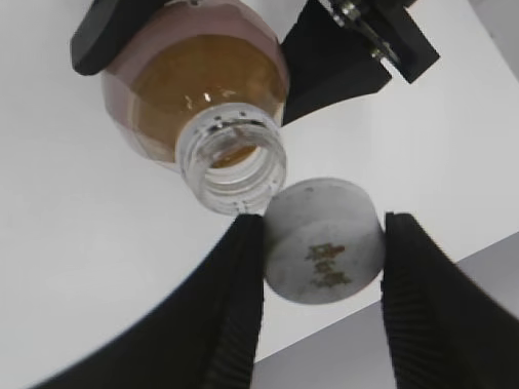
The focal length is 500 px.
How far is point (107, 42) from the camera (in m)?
0.16
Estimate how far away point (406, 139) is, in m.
0.45
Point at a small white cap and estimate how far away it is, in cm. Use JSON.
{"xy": [324, 240], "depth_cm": 10.1}
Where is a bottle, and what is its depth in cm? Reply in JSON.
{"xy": [195, 90], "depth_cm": 15.0}
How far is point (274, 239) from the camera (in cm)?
10.4
